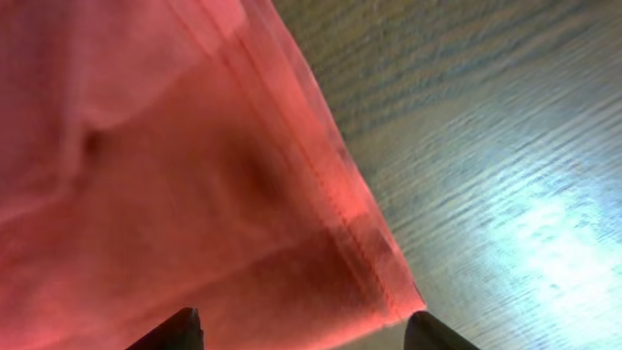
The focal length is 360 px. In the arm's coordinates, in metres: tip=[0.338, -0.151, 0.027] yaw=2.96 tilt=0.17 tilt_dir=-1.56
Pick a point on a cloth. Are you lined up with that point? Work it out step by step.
Cloth: pixel (163, 194)
Going straight down, the gripper lands at: (305, 271)
Offset right in the image ≈ -0.048 m
Offset up in the image ≈ 0.028 m
Image right, in the arm's axes = (cos(yaw), sin(yaw)) = (cos(2.96), sin(2.96)) = (-0.984, 0.181)
Image up, in the arm's axes = (-sin(yaw), cos(yaw)) = (-0.181, -0.984)
Move = offset right · image right + offset up · image up = -0.048 · (-0.984, 0.181) + 0.028 · (-0.181, -0.984) = (0.042, -0.036) m
Target = tip + move = (0.338, -0.151) + (0.042, -0.036) = (0.380, -0.187) m
Distance to move = √(0.042² + (-0.036)²) = 0.055 m
Lined up (within 0.02 m)? 0.055 ≥ 0.02, so no
